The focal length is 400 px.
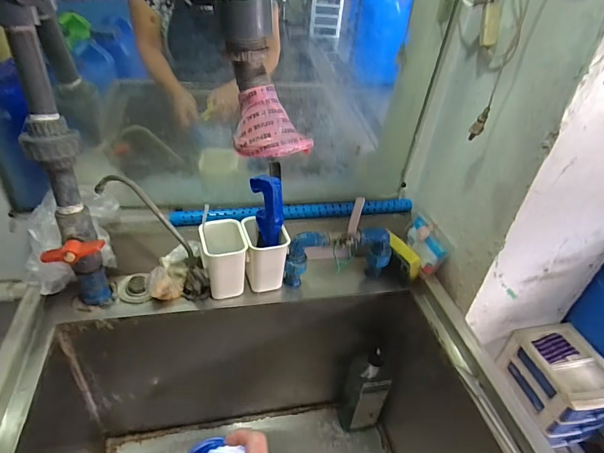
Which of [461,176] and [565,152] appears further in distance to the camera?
[461,176]

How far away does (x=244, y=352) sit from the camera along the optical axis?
2.821 ft

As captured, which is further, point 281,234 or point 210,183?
point 210,183

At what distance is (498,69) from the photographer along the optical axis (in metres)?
0.608

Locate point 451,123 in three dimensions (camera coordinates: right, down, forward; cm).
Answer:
(27.3, -18.7, 73.2)

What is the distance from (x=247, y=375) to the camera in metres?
0.896

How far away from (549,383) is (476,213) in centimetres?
35.7

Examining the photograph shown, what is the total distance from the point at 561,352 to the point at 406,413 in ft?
1.172

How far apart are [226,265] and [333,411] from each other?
1.774 ft

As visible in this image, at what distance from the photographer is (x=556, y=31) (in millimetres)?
506

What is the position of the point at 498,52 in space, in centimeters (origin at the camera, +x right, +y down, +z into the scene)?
(29.3, -26.0, 60.1)

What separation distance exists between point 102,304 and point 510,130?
0.709 meters

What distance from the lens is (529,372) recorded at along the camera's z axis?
791 mm

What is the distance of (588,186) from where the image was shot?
0.599m

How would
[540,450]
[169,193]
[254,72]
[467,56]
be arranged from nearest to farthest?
[254,72]
[540,450]
[467,56]
[169,193]

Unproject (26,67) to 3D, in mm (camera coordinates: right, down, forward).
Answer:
(-352, -203, 513)

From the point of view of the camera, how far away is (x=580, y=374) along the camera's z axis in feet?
2.479

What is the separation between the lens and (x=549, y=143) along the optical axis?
1.732ft

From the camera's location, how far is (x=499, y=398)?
0.588 m

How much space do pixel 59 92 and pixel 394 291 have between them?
681 mm

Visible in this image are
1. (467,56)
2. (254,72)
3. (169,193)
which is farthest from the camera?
(169,193)

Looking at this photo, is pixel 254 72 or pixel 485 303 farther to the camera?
pixel 485 303

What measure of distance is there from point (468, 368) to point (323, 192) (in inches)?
16.13
